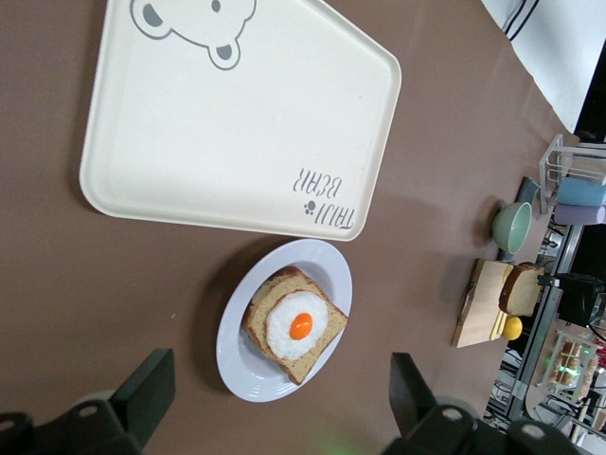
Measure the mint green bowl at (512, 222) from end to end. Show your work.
Physical size ≈ 11.5 cm
Edge pixels: (502, 248), (519, 203)
Size in pixels = √((519 − 502)² + (248 − 203)²) = 48 px
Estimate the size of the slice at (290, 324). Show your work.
Physical size ≈ 10.7 cm
Edge pixels: (263, 353), (322, 292)
Size in pixels = √((322 − 263)² + (353 − 292)²) = 85 px
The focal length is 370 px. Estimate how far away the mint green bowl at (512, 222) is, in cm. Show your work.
Depth = focal length × physical size / size in pixels = 370 × 11.5 / 48 = 88.6 cm
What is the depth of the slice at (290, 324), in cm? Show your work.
Depth = focal length × physical size / size in pixels = 370 × 10.7 / 85 = 46.6 cm
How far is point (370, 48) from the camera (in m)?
0.478
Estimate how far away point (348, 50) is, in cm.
45.5
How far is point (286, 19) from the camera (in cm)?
38.6
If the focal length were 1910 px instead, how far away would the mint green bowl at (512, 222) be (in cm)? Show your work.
Depth = focal length × physical size / size in pixels = 1910 × 11.5 / 48 = 457.6 cm
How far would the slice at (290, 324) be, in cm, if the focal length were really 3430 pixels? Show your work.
Depth = focal length × physical size / size in pixels = 3430 × 10.7 / 85 = 431.8 cm
